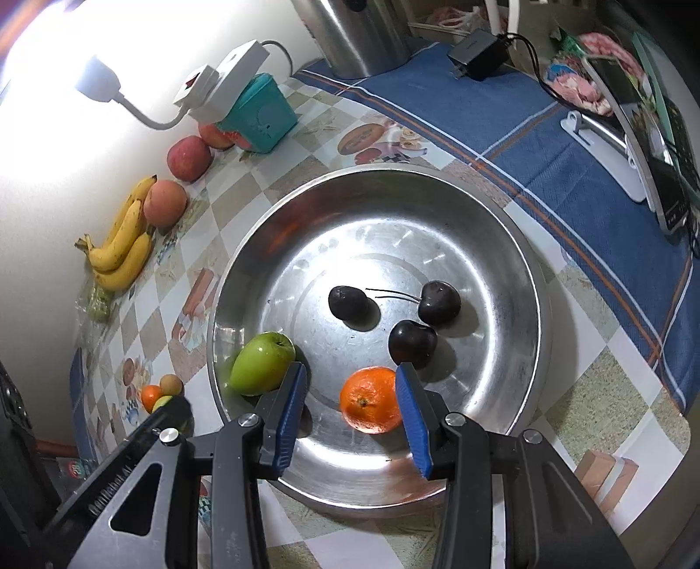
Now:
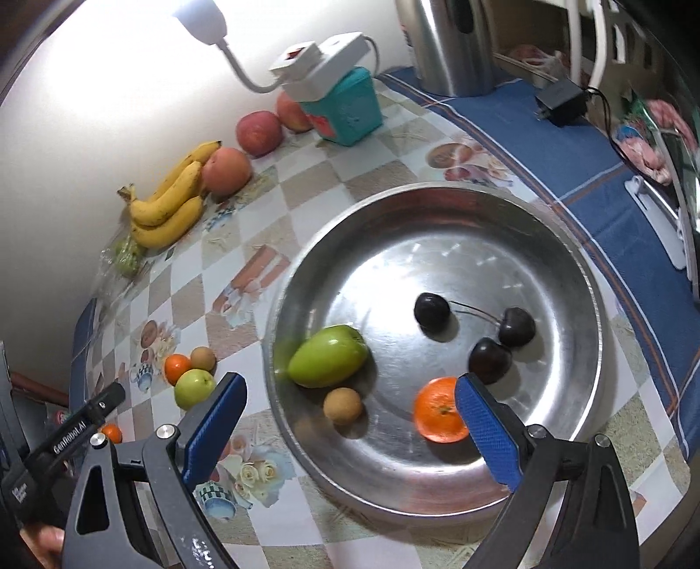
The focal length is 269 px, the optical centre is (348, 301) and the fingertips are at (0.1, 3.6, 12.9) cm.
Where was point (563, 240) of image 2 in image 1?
[480, 199]
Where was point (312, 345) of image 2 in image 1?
[244, 356]
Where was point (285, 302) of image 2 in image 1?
[218, 320]
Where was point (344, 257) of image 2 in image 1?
[268, 265]
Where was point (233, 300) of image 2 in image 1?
[186, 326]
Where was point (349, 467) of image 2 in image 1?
[299, 466]
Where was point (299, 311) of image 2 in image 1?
[234, 326]
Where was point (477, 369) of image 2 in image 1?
[399, 355]
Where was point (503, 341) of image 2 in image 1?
[426, 320]
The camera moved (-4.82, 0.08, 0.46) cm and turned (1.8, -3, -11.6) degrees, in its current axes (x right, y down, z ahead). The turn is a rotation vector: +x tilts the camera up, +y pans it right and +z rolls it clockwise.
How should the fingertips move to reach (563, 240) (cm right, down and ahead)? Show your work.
In image 1: (480, 199)
Lens distortion: too large to triangulate
Estimated depth ≈ 13.7 cm
Right of the camera ≈ 14.7 cm
Down from the camera ≈ -4.2 cm
Offset = (right, down, depth) - fingertips = (14.7, -4.2, 13.7) - (0.1, 3.6, 12.9) = (14.6, -7.8, 0.8) cm
Is that point where the fingertips would close? no
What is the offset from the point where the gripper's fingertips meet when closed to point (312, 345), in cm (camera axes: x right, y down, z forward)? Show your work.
In image 1: (244, 356)
Lens distortion: too large to triangulate
Estimated depth ≈ 17.5 cm
Right of the camera = (x - centre x) × depth / focal length = (312 - 348) × 17.5 / 269 = -2.3 cm
Down from the camera = (y - centre y) × depth / focal length = (345 - 301) × 17.5 / 269 = 2.9 cm
Offset = (right, down, depth) - fingertips = (-2.3, 2.9, 17.5) - (0.1, 3.6, 12.9) = (-2.4, -0.7, 4.6) cm
Is that point where the fingertips would close? no
